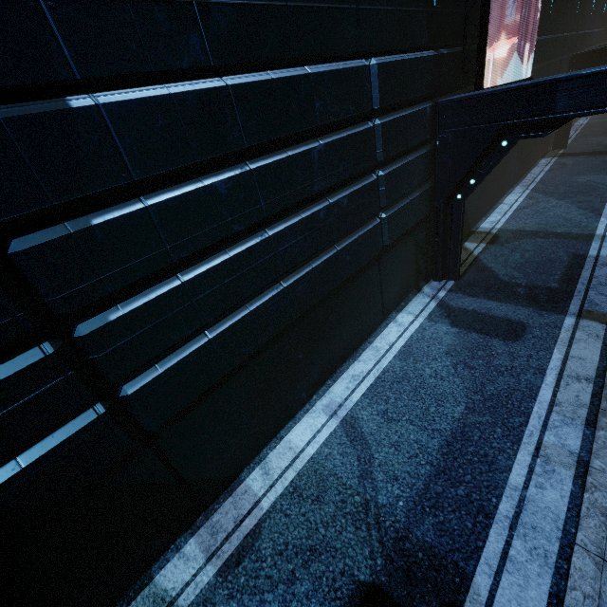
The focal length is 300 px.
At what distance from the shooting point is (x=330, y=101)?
4.86m

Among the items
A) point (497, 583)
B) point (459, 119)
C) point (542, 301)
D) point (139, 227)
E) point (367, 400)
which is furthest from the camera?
point (542, 301)

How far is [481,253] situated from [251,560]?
10.8 metres

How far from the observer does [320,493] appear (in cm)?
512

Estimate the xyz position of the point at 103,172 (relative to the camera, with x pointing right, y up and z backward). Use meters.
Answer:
(-1.94, 1.27, -2.95)

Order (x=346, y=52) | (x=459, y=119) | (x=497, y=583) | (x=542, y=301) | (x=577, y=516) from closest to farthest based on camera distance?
(x=497, y=583), (x=577, y=516), (x=346, y=52), (x=459, y=119), (x=542, y=301)

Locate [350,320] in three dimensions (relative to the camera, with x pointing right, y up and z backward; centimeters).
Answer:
(112, -40, -723)

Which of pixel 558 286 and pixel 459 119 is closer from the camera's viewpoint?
pixel 459 119

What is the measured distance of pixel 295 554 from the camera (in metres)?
4.49

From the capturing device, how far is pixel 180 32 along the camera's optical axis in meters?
3.32

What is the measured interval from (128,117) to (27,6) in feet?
3.13

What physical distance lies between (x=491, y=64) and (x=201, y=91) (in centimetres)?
1025

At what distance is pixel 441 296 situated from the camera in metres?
9.03

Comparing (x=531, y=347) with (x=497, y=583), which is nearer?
(x=497, y=583)

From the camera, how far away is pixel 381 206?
679 cm

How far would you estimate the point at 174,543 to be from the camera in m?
4.95

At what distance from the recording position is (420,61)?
21.1ft

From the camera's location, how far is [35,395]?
297 centimetres

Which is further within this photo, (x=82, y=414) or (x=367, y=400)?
(x=367, y=400)

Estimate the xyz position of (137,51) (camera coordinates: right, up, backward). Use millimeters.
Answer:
(-1685, 2564, -3090)

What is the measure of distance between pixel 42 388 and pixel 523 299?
9.98 meters

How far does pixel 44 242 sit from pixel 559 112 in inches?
343

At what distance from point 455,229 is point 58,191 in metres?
8.94
